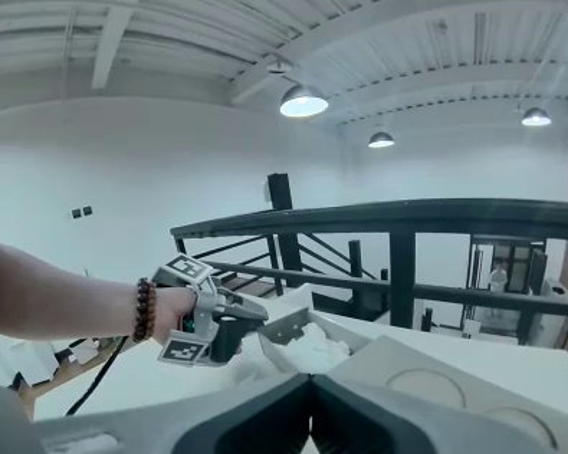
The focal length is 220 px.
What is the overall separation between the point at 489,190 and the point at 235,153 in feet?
18.55

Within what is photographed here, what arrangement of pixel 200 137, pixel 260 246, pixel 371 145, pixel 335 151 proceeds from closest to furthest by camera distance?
pixel 200 137, pixel 260 246, pixel 371 145, pixel 335 151

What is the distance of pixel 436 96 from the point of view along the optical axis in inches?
161.84

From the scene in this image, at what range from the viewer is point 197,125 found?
3003mm

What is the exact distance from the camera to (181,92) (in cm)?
280.2

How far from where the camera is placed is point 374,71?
3.25 m

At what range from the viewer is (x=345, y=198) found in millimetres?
6034

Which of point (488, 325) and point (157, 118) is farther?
point (488, 325)

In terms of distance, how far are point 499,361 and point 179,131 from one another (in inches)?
137.59

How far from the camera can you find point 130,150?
2.39 metres

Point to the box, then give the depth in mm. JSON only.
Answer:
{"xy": [455, 387], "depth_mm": 139}

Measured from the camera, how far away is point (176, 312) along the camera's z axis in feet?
0.85

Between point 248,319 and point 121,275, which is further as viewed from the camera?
point 121,275

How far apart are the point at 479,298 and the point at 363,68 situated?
408.6 centimetres

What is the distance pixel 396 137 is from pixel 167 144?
209.66 inches

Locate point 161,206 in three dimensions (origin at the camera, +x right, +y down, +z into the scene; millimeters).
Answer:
(-1538, -298, 2652)

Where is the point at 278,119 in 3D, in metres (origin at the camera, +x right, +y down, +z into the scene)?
(-0.140, -2.082, 4.162)

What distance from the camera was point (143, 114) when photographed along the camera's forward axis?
2.47 meters
